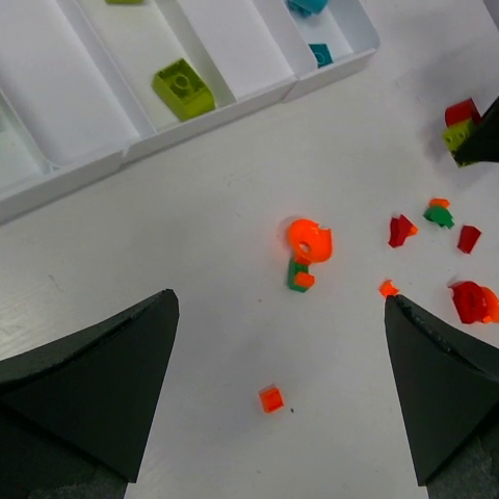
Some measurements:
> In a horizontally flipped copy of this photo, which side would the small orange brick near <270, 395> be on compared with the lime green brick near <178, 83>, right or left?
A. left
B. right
A
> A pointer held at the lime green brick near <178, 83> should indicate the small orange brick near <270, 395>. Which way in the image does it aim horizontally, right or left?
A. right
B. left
A
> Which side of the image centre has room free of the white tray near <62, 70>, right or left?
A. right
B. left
A
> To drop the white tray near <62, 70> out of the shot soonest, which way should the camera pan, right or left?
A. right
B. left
A
